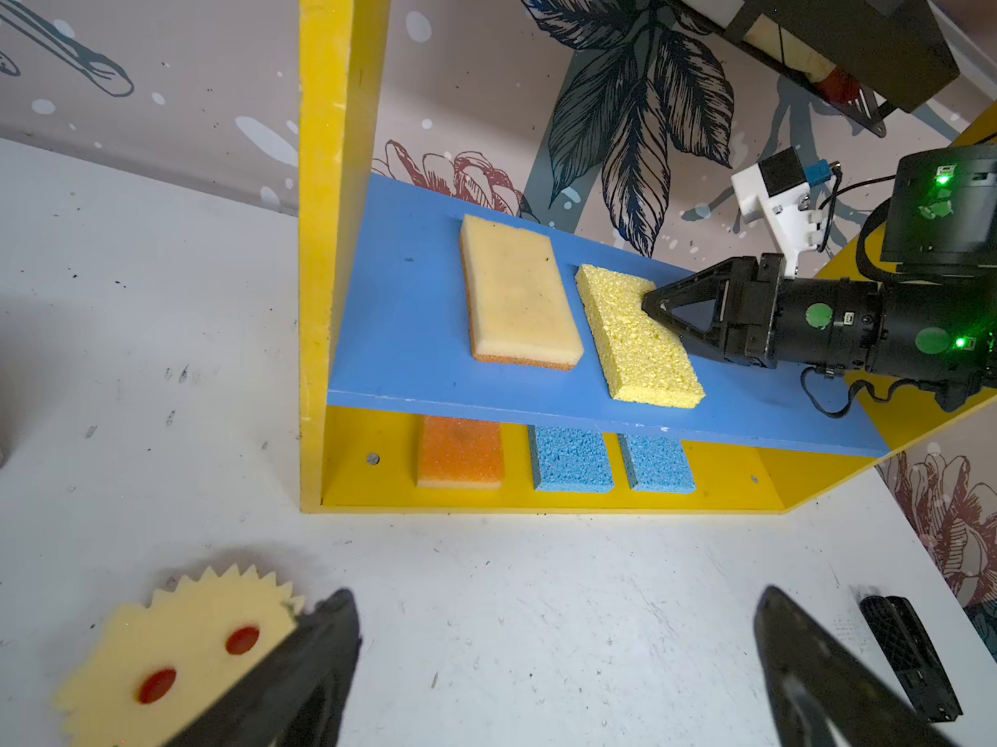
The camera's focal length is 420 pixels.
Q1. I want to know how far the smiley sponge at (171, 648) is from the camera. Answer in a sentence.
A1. Seen from the camera, the smiley sponge at (171, 648) lies at a depth of 8.3 inches.

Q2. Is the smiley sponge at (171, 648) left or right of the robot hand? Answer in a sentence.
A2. To grasp the smiley sponge at (171, 648), the jaws have to slide left.

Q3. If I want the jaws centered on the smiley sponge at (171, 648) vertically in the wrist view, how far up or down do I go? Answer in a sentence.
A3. The up/down move of the end effector in its own frame that lines it up with the smiley sponge at (171, 648) is 5.0 inches down.

